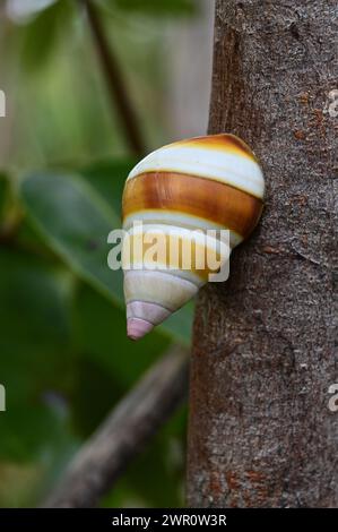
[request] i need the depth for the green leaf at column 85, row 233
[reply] Close to 456 millimetres.
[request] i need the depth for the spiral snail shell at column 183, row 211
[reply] Close to 298 millimetres.
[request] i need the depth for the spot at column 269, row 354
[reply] Close to 316 millimetres.
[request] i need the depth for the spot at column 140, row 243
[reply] Close to 299 millimetres.
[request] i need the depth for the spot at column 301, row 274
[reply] Close to 309 millimetres.
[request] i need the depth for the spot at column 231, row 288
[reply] Close to 315 millimetres.
